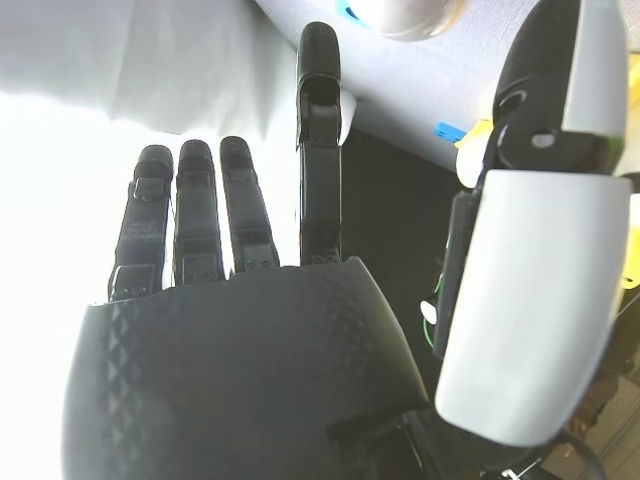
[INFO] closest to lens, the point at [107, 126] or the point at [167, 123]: point at [107, 126]
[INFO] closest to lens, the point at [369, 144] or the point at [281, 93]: point at [281, 93]
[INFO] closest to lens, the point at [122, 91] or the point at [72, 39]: point at [72, 39]
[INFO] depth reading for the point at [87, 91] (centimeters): 20
